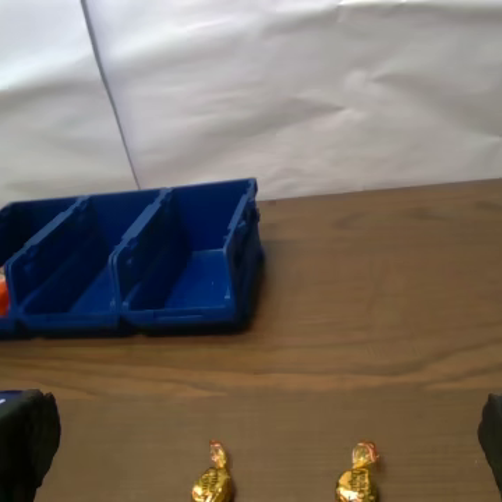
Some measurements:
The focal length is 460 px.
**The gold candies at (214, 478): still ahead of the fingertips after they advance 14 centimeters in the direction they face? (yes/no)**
No

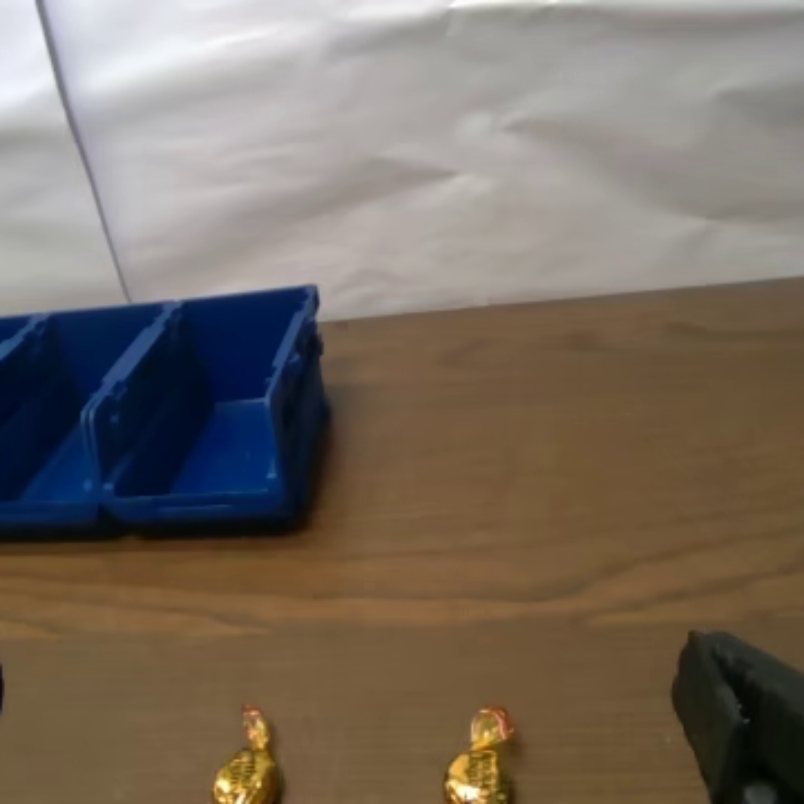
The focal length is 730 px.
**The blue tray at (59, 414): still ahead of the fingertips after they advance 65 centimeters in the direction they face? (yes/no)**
No

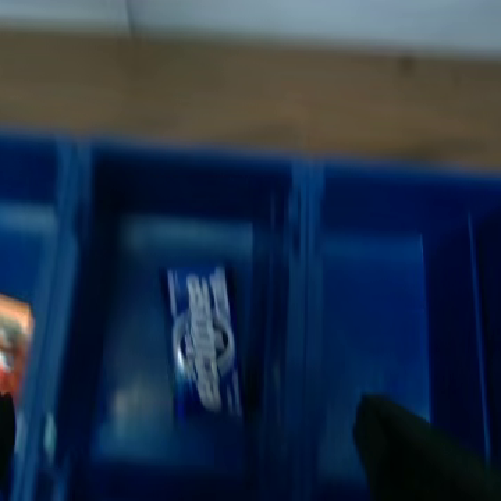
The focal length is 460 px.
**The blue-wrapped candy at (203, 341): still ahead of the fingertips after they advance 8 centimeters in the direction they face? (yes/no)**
Yes

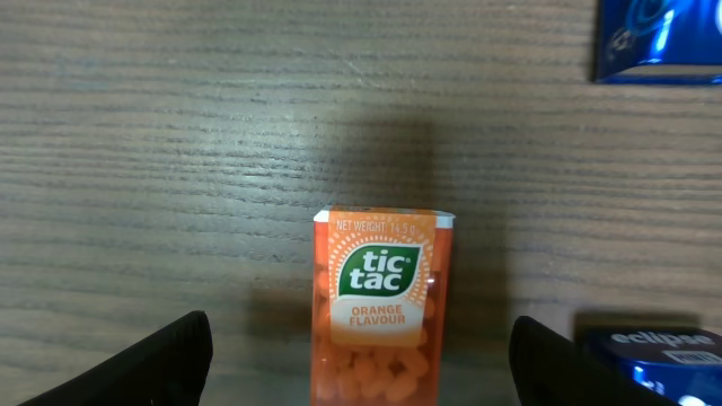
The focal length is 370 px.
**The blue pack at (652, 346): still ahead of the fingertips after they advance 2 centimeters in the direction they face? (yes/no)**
No

